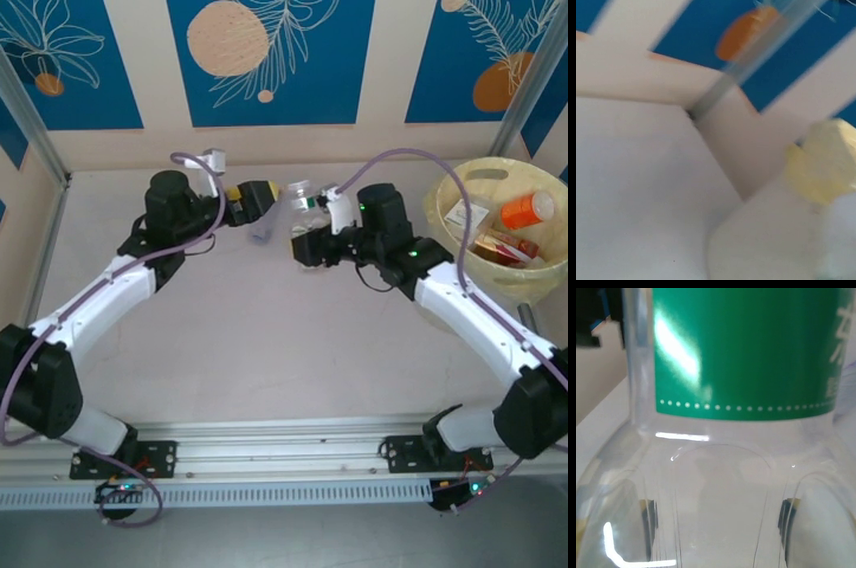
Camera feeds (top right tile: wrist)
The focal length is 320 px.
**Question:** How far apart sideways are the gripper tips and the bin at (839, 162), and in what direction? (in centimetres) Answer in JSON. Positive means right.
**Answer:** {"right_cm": 14.3}

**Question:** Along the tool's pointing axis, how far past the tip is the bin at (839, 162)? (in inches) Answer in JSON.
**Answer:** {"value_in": 10.6}

